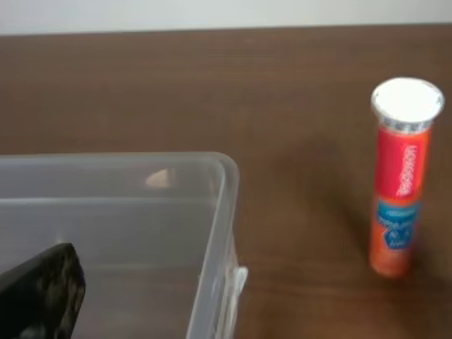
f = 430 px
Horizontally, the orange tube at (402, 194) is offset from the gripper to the right.
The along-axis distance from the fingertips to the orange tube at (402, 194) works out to 12.7 centimeters.
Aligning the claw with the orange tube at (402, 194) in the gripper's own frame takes 6.2 centimeters right and 7.2 centimeters down.
